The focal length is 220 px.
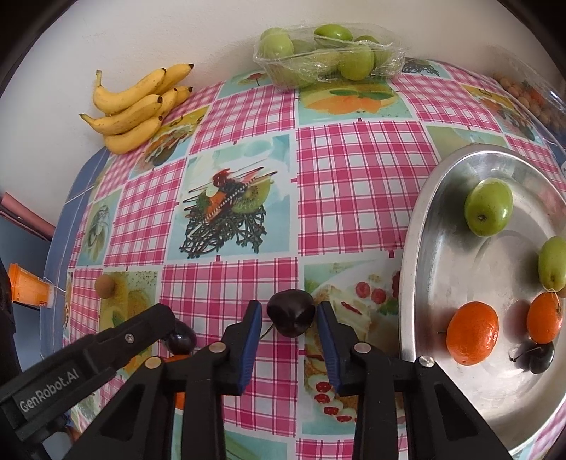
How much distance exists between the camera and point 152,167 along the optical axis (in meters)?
0.23

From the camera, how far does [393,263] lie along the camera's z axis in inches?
5.00

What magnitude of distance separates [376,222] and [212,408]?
139mm

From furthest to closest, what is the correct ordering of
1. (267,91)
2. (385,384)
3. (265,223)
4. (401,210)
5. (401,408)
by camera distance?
(267,91) > (265,223) > (401,210) > (401,408) > (385,384)

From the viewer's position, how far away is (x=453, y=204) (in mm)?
116

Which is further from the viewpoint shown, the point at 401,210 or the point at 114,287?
the point at 114,287

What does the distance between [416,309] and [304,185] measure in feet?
0.39

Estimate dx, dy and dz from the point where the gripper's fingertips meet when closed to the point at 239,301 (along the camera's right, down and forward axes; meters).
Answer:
(-0.034, -0.001, 0.016)

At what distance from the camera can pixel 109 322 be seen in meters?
0.17

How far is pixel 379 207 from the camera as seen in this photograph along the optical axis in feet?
0.47

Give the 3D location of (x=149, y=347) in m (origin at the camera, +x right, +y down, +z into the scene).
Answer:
(-0.122, 0.087, 0.152)

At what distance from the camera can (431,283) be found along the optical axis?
0.11m

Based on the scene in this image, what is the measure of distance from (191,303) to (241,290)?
0.04 m

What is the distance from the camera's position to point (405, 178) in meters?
0.14

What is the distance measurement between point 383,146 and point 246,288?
0.520ft

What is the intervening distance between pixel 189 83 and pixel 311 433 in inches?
19.44

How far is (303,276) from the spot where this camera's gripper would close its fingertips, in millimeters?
23

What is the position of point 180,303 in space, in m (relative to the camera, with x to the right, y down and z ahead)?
(-0.086, 0.044, 0.157)

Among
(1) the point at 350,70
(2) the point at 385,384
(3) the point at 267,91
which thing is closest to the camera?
(2) the point at 385,384

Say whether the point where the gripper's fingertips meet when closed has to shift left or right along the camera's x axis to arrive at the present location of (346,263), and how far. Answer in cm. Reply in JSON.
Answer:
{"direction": "right", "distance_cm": 3.7}

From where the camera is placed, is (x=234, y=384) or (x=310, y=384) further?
(x=310, y=384)

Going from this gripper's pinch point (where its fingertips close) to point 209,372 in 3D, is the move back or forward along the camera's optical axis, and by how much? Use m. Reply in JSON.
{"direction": "back", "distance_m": 0.066}

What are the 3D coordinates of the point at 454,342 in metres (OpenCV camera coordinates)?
(0.090, 0.050, 0.083)

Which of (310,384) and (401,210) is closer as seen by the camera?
(310,384)

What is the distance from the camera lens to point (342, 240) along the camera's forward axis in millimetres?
141

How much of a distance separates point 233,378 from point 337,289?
3.36 inches

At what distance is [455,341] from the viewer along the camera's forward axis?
0.08m
